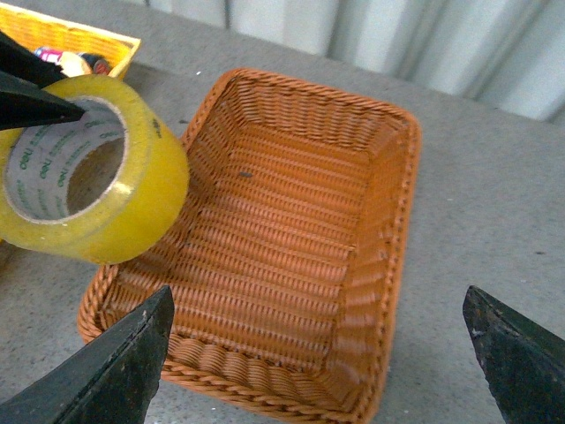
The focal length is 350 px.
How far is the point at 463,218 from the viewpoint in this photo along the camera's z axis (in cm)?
42.1

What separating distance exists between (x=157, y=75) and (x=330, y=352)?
439mm

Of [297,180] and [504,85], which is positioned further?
[504,85]

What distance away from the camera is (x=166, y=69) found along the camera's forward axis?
1.685 ft

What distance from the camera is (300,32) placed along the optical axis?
1.782ft

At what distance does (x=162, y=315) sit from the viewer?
3.52 inches

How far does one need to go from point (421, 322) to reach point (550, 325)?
0.139 m

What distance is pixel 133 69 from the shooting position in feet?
1.664

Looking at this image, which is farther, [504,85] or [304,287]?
[504,85]

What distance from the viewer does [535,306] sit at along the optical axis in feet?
1.217

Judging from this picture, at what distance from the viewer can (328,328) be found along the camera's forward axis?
0.330 metres

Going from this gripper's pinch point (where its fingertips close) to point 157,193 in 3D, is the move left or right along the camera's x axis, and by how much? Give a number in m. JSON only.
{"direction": "left", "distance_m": 0.080}

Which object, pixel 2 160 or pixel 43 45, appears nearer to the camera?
pixel 2 160

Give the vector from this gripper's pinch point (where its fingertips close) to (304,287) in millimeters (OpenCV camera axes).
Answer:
(13, 48, 248)

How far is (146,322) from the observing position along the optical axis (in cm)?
8.1

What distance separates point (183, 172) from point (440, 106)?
0.450m

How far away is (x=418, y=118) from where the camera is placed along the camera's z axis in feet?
1.671

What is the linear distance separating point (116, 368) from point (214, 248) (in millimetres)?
291

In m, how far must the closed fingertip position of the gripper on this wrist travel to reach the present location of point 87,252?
0.152

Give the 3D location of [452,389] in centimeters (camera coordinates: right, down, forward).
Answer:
(15.6, 15.9, 32.1)

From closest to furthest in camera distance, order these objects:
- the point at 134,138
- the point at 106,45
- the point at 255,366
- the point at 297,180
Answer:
the point at 134,138, the point at 255,366, the point at 297,180, the point at 106,45

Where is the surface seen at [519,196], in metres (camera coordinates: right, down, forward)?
(0.305, -0.026, 0.449)

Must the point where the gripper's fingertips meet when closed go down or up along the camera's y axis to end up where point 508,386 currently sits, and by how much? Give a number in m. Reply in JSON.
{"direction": "down", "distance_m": 0.018}

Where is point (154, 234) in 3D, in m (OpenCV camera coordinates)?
(-0.079, 0.011, 0.218)

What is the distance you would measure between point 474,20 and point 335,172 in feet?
0.921

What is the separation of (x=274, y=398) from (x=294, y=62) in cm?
48.0

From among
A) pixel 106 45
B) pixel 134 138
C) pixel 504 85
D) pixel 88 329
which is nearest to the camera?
pixel 134 138
